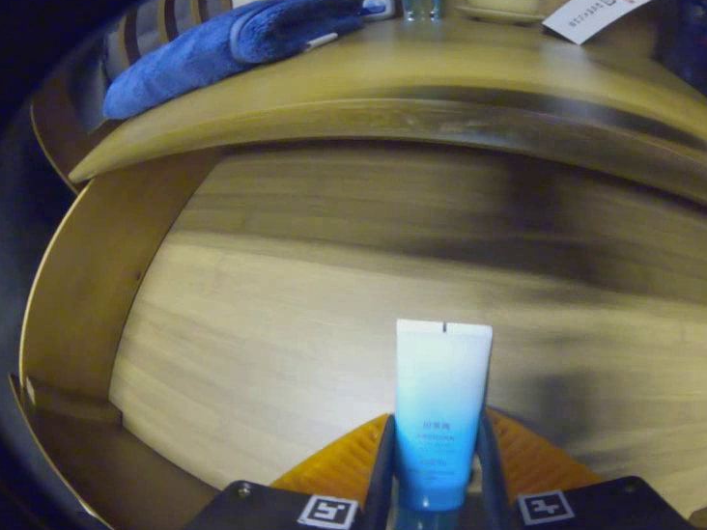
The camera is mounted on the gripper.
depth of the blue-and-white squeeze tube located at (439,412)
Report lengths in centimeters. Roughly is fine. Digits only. 11
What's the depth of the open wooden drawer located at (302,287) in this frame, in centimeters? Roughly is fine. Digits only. 19
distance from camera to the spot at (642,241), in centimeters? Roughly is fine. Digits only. 15
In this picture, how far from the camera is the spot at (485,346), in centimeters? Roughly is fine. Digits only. 11
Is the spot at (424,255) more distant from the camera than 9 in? No
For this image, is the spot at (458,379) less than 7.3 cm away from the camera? No
